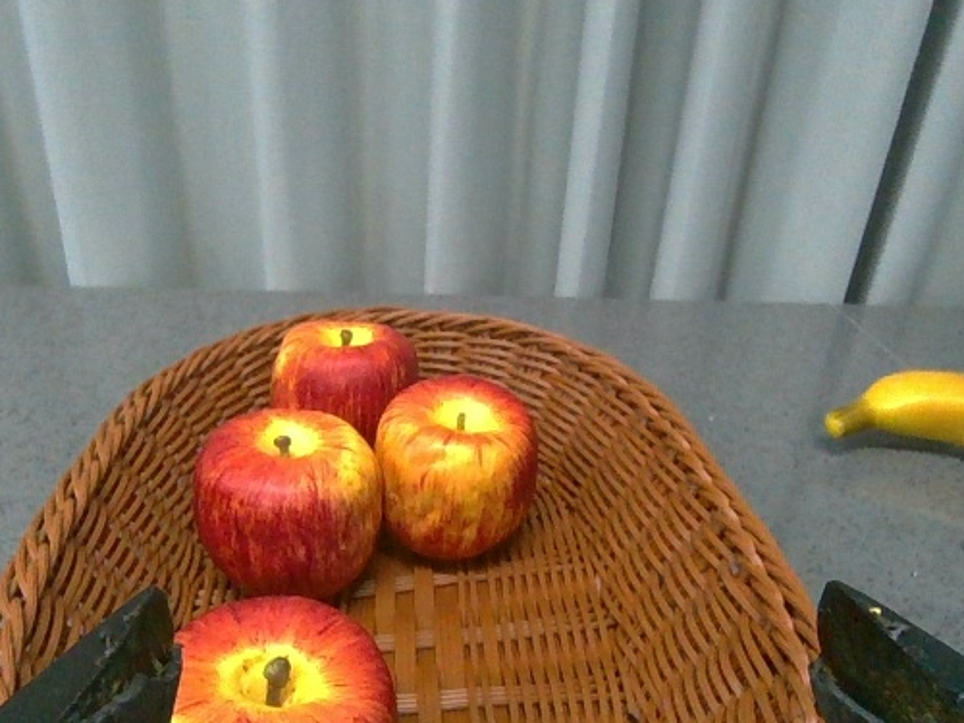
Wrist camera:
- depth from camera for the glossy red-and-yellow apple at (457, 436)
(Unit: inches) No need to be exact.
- 11 inches
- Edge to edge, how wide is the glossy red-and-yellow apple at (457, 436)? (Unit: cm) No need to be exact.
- 6 centimeters
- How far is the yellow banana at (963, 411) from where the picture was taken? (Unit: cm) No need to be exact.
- 41 centimeters
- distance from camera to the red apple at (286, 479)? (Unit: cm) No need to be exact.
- 26 centimeters
